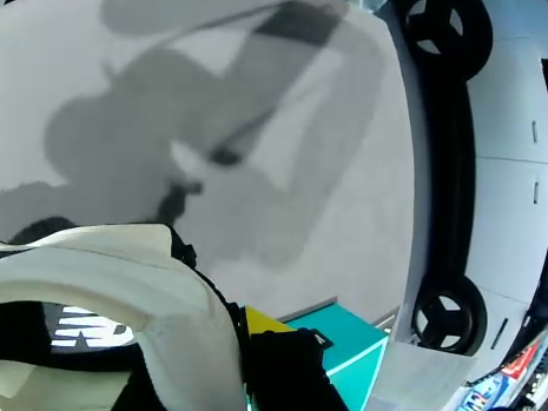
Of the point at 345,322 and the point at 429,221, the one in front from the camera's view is the point at 345,322.
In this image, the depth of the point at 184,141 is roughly 29cm.
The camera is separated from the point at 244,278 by 35cm.
